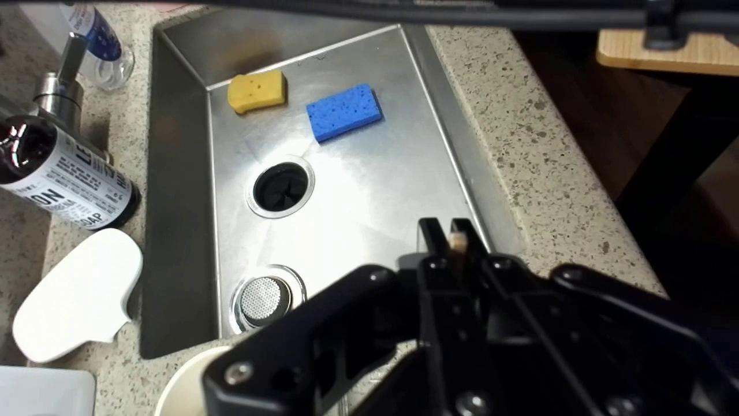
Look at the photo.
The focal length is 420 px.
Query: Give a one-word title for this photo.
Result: Sink
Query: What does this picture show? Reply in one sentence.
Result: It shows a robot gripper above a metal kitchen sink that holds two sponges.
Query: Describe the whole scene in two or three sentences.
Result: A stainless steel basin is set into a speckled stone countertop, with a yellow sponge and a blue sponge lying inside it near a dark drain hole. Bottles, a faucet and a white paddle-shaped item sit along the left side. Black gripper parts reach in from the bottom of the view.
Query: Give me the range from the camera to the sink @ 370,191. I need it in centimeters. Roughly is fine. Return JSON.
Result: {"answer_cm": 63}
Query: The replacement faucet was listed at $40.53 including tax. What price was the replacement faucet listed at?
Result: The replacement faucet was listed at $40.53.
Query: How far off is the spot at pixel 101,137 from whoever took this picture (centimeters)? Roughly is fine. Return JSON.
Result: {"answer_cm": 56}
